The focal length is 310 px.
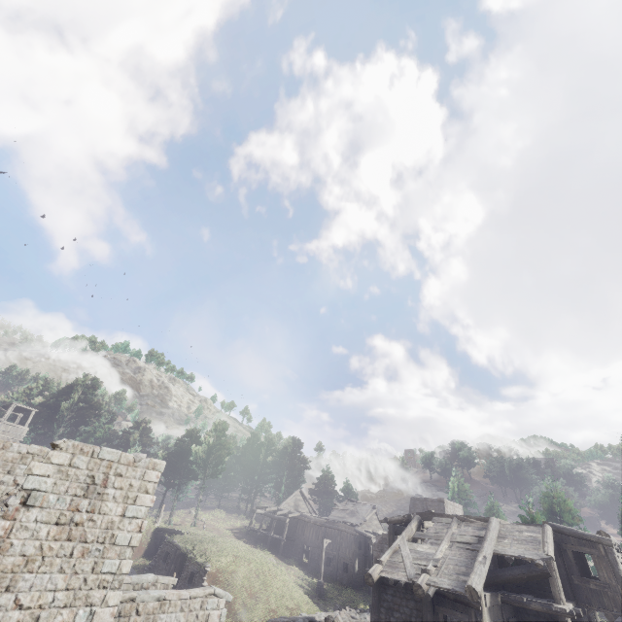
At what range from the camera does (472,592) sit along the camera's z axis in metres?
12.7

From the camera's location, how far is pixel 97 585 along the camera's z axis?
35.1ft

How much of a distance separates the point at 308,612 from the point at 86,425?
41.1m

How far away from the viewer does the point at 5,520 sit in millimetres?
9516

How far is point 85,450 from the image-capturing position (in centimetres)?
1148

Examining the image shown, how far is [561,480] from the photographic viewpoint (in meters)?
76.6

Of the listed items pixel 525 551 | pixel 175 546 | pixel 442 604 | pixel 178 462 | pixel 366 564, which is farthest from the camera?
pixel 178 462

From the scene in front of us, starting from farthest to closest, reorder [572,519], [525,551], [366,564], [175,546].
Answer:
1. [366,564]
2. [572,519]
3. [175,546]
4. [525,551]

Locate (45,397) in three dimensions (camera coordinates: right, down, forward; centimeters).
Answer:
(-4281, 1401, 5009)

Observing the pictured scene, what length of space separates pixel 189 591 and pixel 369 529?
116 feet

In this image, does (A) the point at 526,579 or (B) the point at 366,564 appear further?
(B) the point at 366,564

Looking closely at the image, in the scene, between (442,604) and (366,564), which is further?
(366,564)

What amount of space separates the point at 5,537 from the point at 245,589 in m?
20.6

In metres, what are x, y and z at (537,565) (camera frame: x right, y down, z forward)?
(10.06, 11.26, 13.78)

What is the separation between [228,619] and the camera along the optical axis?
21.7 metres

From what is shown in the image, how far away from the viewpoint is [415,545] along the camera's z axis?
17031mm

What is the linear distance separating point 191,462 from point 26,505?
133ft

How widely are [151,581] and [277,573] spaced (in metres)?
15.2

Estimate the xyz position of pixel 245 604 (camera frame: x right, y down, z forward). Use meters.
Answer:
(-4.84, 21.70, 22.95)

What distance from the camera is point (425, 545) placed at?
16828 millimetres

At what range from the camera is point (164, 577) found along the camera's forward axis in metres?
15.9

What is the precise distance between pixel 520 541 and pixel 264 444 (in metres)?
58.0

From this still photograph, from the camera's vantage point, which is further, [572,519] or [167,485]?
[167,485]
